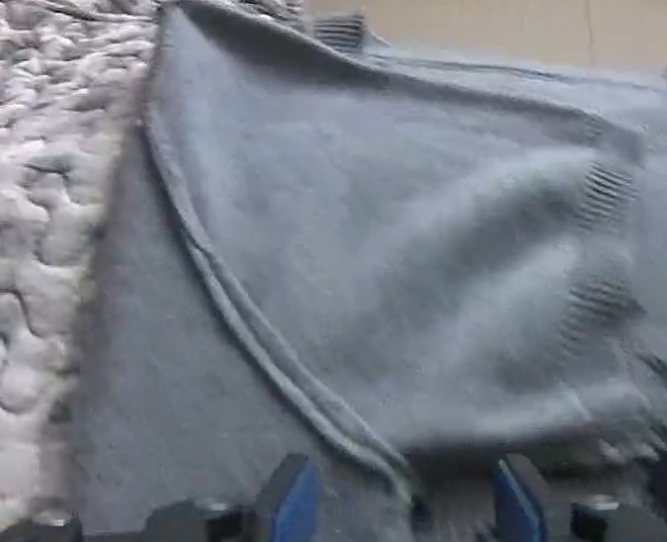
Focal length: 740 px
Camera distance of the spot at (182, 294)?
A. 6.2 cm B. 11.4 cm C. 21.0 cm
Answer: C
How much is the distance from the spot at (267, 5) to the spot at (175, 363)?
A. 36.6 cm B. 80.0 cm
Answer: A
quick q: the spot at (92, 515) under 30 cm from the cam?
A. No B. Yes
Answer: B
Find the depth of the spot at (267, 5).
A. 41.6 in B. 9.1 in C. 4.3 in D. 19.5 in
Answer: D
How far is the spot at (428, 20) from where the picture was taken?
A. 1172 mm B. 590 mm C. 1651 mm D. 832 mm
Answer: A
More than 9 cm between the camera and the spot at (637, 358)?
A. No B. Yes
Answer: B
